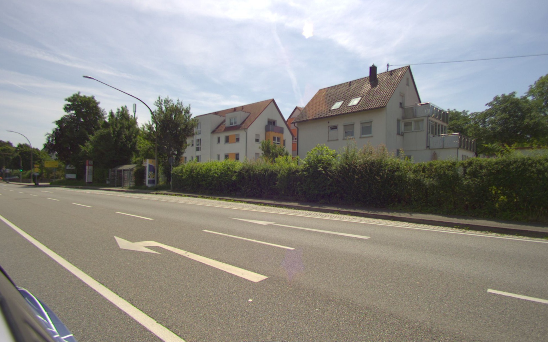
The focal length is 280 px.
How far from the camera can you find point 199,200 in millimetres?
17911

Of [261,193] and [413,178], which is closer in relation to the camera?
[413,178]

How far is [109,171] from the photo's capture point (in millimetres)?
36313

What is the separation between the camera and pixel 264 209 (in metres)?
12.0

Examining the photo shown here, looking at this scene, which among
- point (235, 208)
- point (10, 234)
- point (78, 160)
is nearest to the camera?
point (10, 234)

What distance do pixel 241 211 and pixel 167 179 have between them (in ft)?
70.7

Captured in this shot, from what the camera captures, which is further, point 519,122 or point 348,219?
point 519,122

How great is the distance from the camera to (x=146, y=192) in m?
25.3

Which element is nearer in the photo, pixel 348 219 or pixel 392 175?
pixel 348 219

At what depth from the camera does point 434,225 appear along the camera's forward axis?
791 cm

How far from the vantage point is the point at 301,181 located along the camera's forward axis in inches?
572

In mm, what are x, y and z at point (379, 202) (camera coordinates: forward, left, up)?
(10890, -4193, -1199)

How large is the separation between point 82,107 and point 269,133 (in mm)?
29574

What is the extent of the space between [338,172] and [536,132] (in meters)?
34.2

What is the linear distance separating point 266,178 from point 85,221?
9.01m

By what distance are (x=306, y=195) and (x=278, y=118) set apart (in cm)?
3450

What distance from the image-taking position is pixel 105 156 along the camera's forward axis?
118 feet

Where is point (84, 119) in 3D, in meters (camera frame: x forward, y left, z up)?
(46.76, 30.40, 8.01)

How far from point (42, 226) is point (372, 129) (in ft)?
80.1

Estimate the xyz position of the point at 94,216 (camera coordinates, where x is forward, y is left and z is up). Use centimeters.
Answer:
(1029, 635, -164)

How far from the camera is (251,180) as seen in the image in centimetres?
1743

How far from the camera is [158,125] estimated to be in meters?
28.8

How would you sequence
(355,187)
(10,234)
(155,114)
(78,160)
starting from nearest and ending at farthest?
1. (10,234)
2. (355,187)
3. (155,114)
4. (78,160)
